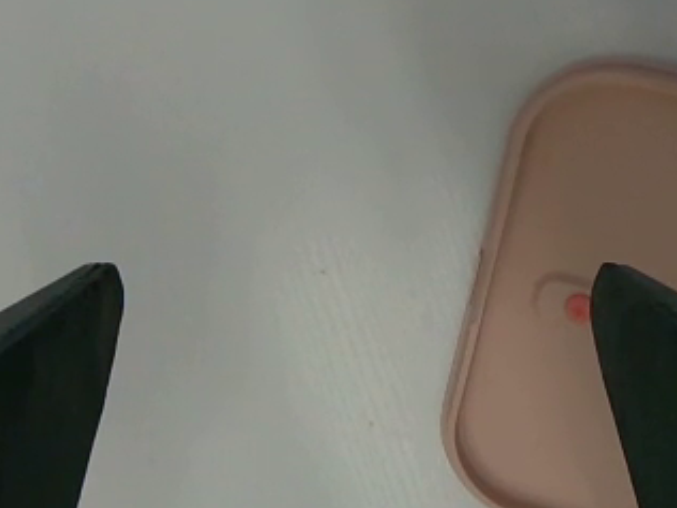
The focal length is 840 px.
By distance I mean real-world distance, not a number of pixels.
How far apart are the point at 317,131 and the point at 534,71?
93 mm

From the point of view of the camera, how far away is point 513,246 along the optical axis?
12.94 inches

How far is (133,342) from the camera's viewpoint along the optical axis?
401mm

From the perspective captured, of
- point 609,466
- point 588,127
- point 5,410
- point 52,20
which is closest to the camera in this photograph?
point 5,410

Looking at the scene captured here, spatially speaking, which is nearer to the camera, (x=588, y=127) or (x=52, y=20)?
(x=588, y=127)

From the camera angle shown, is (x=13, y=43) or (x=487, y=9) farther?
(x=13, y=43)

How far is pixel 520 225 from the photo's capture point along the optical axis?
12.83 inches

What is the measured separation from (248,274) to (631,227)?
162mm

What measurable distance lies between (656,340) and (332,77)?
243 millimetres

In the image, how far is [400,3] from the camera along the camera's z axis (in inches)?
12.81

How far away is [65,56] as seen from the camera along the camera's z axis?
382 mm

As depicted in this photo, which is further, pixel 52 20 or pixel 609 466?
pixel 52 20

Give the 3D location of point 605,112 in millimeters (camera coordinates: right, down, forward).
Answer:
(100, -53, 306)

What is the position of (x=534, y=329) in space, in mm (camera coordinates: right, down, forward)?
(78, 29, 332)

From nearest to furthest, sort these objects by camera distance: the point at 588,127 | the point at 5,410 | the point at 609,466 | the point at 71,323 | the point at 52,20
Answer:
the point at 5,410, the point at 71,323, the point at 588,127, the point at 609,466, the point at 52,20

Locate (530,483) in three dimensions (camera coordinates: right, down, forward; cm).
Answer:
(7.8, 9.2, 34.6)

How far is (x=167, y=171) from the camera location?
376 mm

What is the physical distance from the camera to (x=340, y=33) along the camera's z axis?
1.103 feet

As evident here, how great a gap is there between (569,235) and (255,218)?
0.438ft

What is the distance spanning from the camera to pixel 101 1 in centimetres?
37.0

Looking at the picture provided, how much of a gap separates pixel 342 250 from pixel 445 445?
9.2 centimetres

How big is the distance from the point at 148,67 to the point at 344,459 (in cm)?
19.4

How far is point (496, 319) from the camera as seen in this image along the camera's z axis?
0.34 m
